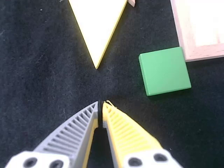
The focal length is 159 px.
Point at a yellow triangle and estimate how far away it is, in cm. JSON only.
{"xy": [97, 26], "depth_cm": 13.7}
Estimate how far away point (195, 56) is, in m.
0.13
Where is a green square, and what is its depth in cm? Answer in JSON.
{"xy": [164, 71], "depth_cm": 12.6}
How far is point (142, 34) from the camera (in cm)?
13.9
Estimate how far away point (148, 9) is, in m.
0.14
